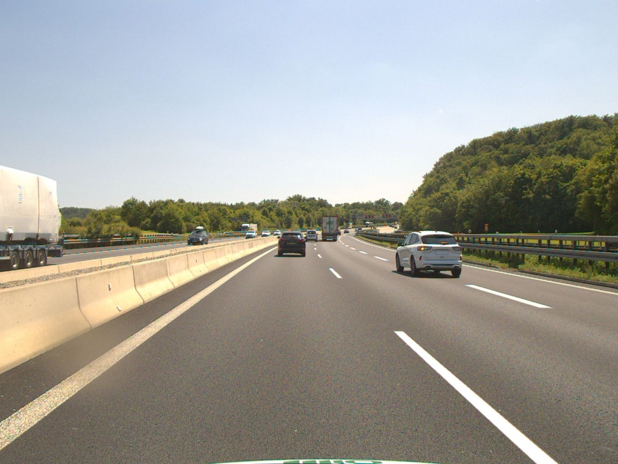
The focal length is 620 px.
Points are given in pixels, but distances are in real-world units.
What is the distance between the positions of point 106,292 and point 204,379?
207 inches

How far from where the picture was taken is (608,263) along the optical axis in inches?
911

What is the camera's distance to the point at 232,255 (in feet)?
110

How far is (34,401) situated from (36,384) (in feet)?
2.04

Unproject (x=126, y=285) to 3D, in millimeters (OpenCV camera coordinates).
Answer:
(-3625, 1000, 12301)

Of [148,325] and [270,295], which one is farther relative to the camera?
[270,295]

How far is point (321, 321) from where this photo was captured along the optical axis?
438 inches

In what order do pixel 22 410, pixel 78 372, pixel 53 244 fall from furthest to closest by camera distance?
pixel 53 244 > pixel 78 372 > pixel 22 410

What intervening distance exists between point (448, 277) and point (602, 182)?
189 feet

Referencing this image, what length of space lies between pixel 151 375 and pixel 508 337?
5.44 meters

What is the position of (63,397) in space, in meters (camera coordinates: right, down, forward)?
(-2.26, 1.45, 5.72)

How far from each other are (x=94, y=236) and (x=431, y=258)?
138 feet

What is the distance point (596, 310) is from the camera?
13.0 m

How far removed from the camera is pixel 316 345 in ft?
27.9

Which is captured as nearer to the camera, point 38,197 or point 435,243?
point 435,243

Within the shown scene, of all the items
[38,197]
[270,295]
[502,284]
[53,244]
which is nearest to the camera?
[270,295]

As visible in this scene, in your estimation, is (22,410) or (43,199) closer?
(22,410)

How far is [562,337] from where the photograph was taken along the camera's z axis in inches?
368

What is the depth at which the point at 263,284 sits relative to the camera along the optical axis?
18.2 metres

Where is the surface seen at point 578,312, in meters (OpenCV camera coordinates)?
(5.43, 1.54, 12.67)

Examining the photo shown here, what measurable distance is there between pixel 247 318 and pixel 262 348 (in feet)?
10.4

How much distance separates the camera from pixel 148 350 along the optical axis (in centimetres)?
795

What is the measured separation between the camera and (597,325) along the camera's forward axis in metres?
10.7
